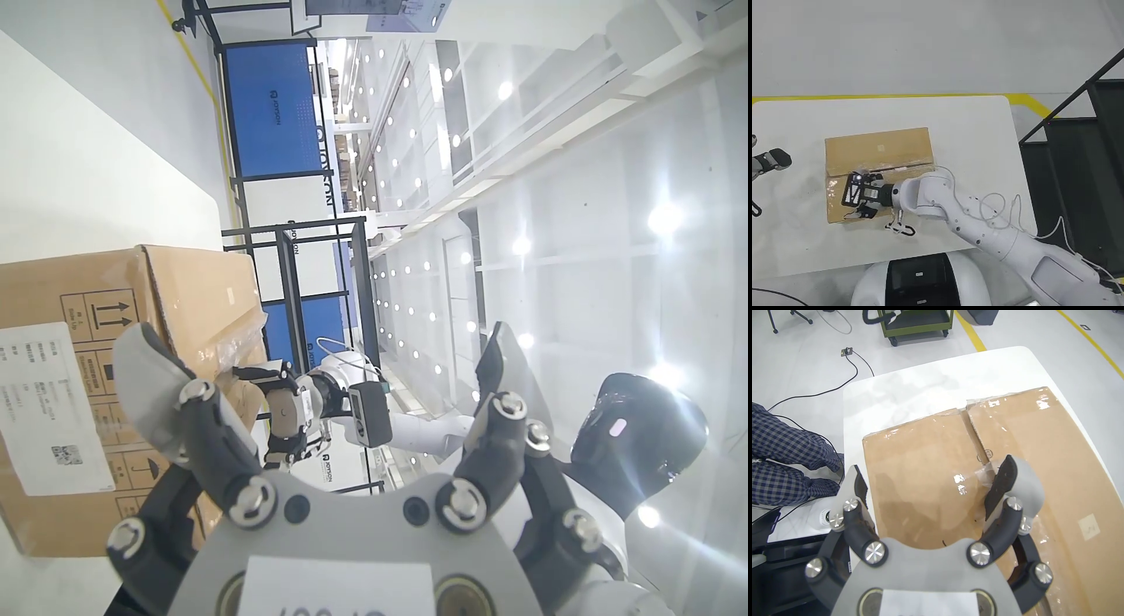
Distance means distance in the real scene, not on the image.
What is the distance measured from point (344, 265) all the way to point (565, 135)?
3.42m

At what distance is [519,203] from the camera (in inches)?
167.27

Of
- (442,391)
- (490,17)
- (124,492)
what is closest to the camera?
(124,492)

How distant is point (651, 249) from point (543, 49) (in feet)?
9.02

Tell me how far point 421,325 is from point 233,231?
18.748 feet

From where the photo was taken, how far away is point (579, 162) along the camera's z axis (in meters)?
3.54

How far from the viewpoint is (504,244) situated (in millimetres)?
4524

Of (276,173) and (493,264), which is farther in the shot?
(493,264)

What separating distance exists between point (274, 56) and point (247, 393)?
152.37 inches

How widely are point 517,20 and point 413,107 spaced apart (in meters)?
2.39

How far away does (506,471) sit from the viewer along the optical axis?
64 mm

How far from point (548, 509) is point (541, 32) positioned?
15.071 feet

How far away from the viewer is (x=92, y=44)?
1078 millimetres

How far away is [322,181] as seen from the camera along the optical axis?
120.90 inches

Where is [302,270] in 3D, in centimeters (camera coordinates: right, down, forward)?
(-60.7, -46.8, 311.9)

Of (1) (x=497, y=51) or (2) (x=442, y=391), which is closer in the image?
(1) (x=497, y=51)

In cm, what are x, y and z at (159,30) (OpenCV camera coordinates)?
(-130.5, -185.7, 164.3)

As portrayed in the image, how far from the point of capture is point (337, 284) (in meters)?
3.19

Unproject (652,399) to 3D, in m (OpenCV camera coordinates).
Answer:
(0.541, 0.158, 0.473)

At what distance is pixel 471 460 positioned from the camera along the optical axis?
0.228 feet

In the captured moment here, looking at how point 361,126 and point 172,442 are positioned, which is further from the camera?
point 361,126

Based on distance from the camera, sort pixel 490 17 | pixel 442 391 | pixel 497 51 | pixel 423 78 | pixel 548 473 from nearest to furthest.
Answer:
pixel 548 473
pixel 490 17
pixel 497 51
pixel 423 78
pixel 442 391

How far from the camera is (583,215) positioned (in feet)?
11.67
